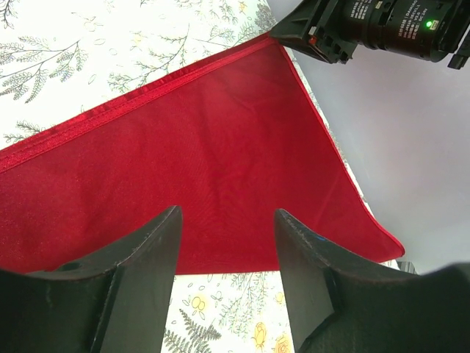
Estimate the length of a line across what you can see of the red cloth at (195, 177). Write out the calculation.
Physical size ≈ 18.9 cm
Edges: (186, 67), (203, 272)
Apparent size = √((203 − 186)² + (272 − 67)²) = 206 px
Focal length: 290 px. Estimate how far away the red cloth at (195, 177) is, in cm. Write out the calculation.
Depth = focal length × physical size / apparent size = 290 × 18.9 / 206 = 26.6 cm
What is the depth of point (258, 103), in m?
0.35
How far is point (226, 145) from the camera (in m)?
0.29
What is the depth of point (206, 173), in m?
0.27
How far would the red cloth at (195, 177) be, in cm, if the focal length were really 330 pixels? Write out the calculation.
Depth = focal length × physical size / apparent size = 330 × 18.9 / 206 = 30.3 cm
